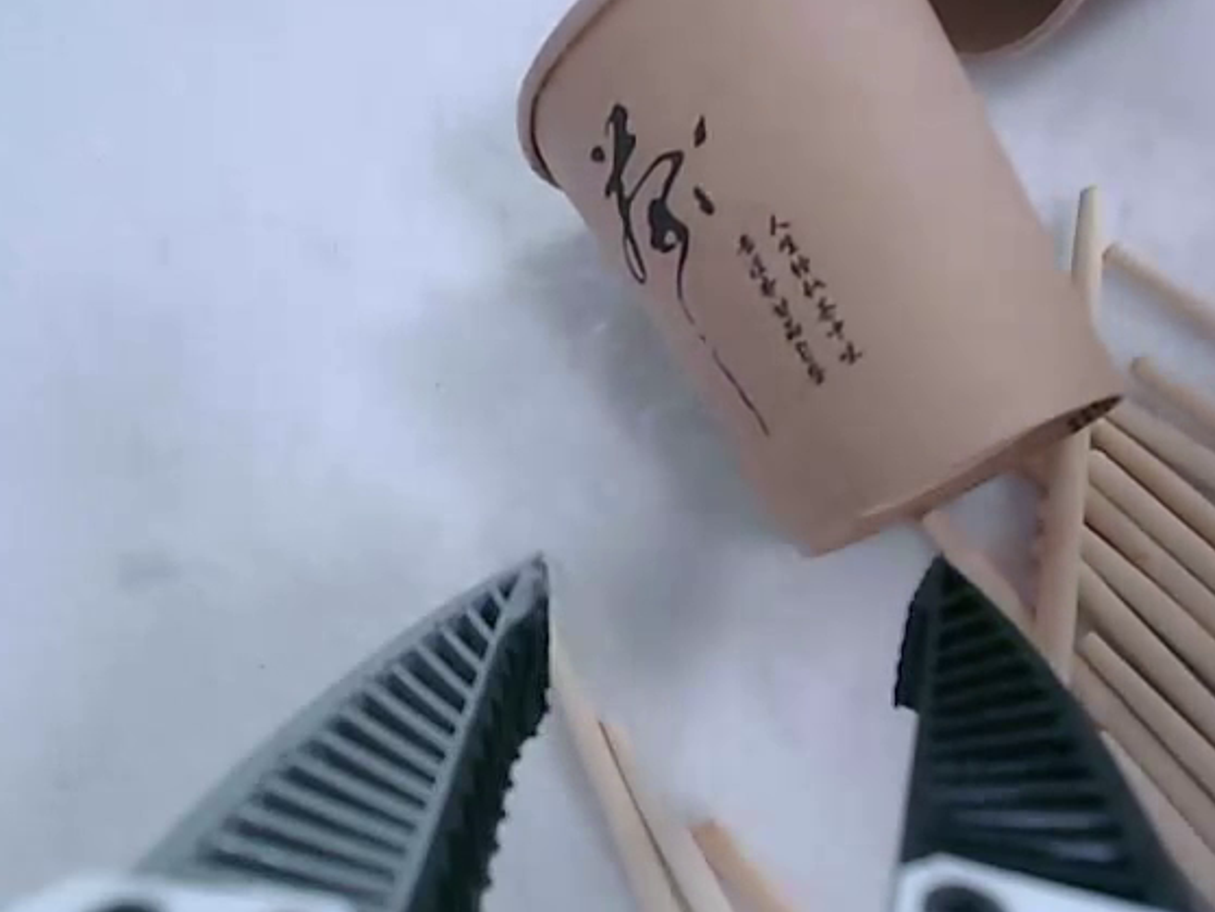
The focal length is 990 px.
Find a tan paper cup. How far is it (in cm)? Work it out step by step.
Pixel: (754, 109)
Opposite edges: (636, 288), (987, 124)
Size in pixels = √((987 - 636)² + (288 - 124)²) = 387 px
Real size ≈ 5.2 cm
Depth = focal length × real size / size in pixels = 990 × 5.2 / 387 = 13.3 cm
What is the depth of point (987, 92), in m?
0.19
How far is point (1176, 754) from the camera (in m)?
0.14
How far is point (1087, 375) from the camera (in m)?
0.12
